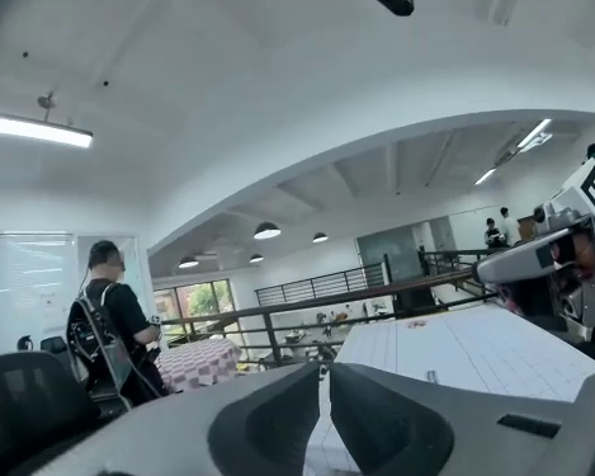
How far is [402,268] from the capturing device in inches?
229.86

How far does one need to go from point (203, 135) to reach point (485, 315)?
313.5 centimetres

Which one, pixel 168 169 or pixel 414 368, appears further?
pixel 168 169

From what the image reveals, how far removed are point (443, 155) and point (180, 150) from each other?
5204 millimetres

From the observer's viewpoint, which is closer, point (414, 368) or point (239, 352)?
point (414, 368)

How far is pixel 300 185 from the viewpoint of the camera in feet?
15.68

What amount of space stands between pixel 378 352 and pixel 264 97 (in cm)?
239.8

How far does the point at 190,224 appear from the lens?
2.27 m

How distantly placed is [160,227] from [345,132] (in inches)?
100.84

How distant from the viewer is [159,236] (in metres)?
2.44

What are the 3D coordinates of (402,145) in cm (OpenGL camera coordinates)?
(216.9, 206.5, -362.0)

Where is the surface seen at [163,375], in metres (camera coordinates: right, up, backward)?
(-0.922, -0.846, -0.950)

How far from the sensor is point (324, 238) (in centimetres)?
584.9

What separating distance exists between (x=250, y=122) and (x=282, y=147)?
0.56 metres

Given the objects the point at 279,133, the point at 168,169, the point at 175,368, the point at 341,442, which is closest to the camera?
the point at 341,442

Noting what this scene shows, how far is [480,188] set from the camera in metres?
4.59

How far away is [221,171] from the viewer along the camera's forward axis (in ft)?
6.54

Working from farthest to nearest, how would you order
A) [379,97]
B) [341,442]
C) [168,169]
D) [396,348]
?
[168,169] → [379,97] → [396,348] → [341,442]

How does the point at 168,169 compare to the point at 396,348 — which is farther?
the point at 168,169

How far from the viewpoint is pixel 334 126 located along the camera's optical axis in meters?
1.48

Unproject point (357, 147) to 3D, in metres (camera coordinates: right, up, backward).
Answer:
(0.468, 0.754, -1.488)

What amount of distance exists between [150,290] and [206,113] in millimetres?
2470

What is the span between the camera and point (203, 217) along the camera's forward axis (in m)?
2.22
